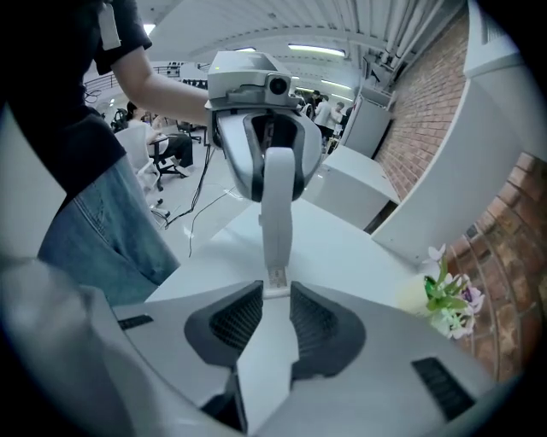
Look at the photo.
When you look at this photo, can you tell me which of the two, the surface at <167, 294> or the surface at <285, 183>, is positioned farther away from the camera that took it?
the surface at <167, 294>
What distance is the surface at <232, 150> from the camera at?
77 millimeters
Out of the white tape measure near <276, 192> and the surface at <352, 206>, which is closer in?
the white tape measure near <276, 192>
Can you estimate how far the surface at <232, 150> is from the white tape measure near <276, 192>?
42 millimeters
